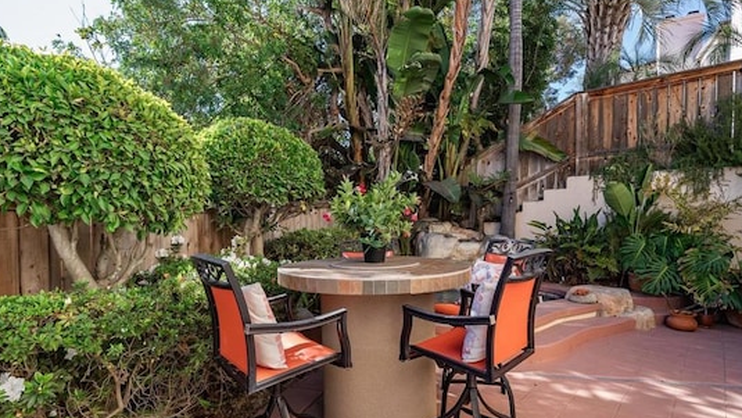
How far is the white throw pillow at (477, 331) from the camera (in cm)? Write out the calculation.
Edge pixels: (484, 281), (471, 363)
Physical size ~ 36.5 cm
Size in pixels = sqrt((484 - 471)**2 + (363 - 281)**2) = 83 px
Focal length ~ 400 px
Distance from the camera = focal length * physical size / size in pixels = 400 * 36.5 / 83 = 175.9 cm
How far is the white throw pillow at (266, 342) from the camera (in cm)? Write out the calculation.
Edge pixels: (255, 282), (273, 369)
Physical size ~ 37.8 cm
Size in pixels = sqrt((273 - 255)**2 + (369 - 282)**2) = 89 px
Distance from the camera = focal length * physical size / size in pixels = 400 * 37.8 / 89 = 169.9 cm
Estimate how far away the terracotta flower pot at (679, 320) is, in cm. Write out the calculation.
Edge pixels: (664, 319), (698, 322)
Physical size ~ 37.3 cm
Size in pixels = sqrt((698 - 664)**2 + (322 - 319)**2) = 34 px
Distance from the camera = focal length * physical size / size in pixels = 400 * 37.3 / 34 = 438.8 cm
